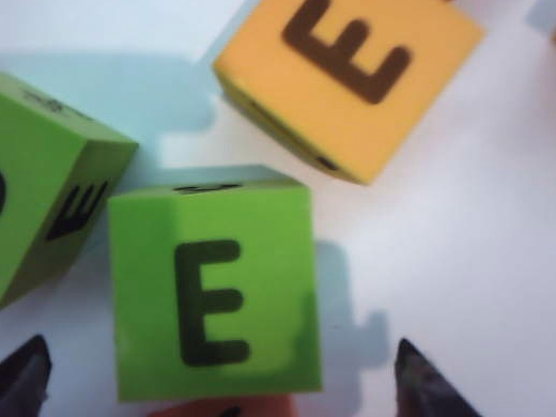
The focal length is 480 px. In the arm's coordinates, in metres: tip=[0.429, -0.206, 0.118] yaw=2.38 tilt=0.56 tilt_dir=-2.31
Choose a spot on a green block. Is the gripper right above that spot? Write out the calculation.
Green block: at (213, 261)
Spot straight below the gripper: (230, 319)
Offset right in the picture ≈ -0.005 m
Offset up in the picture ≈ 0.014 m
Picture right, in the arm's axes = (cos(yaw), sin(yaw)) = (cos(2.38), sin(2.38)) = (-0.724, 0.690)
Picture up, in the arm's axes = (-sin(yaw), cos(yaw)) = (-0.690, -0.724)
Move = offset right * picture right + offset up * picture up = -0.005 * (-0.724, 0.690) + 0.014 * (-0.690, -0.724) = (-0.006, -0.014) m
Target = tip + move = (0.429, -0.206) + (-0.006, -0.014) = (0.423, -0.220) m
Length of the move = sqrt((-0.006)^2 + (-0.014)^2) = 0.015 m
Lined up (within 0.02 m)? 0.015 < 0.02, so yes
